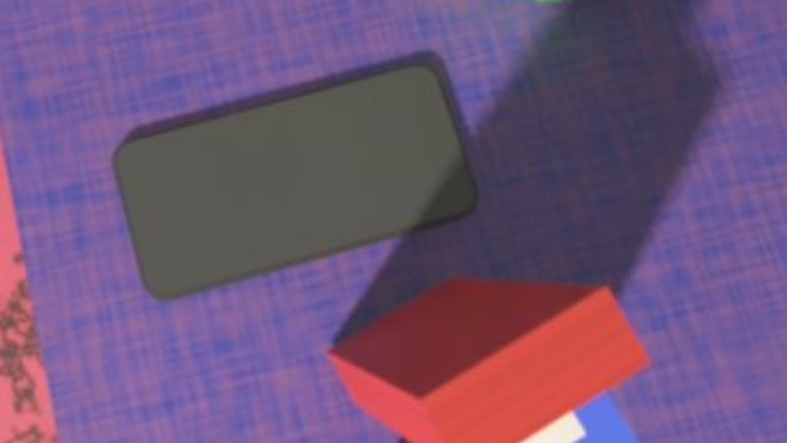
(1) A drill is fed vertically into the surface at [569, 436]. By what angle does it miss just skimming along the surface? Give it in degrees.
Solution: 90
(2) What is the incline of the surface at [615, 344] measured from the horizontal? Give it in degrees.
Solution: 10
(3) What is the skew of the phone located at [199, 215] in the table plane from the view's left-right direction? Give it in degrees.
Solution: 17
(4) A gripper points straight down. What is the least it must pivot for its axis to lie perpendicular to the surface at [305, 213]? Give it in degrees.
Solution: 0
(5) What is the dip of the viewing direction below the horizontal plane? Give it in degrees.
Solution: 77
